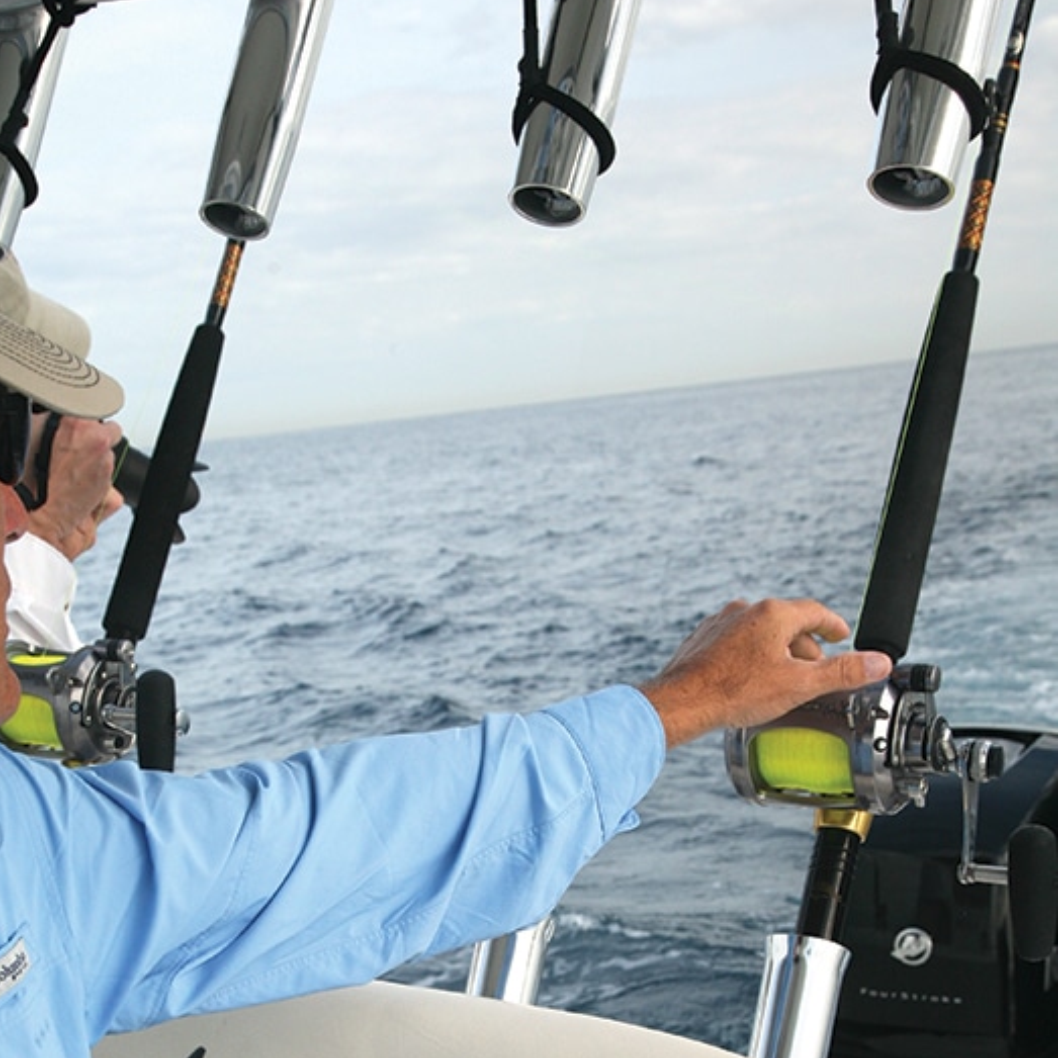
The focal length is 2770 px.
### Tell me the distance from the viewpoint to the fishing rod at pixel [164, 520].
2.24m, roughly.

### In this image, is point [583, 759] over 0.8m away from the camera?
Yep

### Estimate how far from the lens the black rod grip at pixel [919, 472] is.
About 1.86m.

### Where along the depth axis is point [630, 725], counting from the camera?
I'd estimate 1.68m.

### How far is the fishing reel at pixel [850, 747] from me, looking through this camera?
Its depth is about 1.72m.

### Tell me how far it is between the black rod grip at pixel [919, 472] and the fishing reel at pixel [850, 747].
It comes to 0.25m.

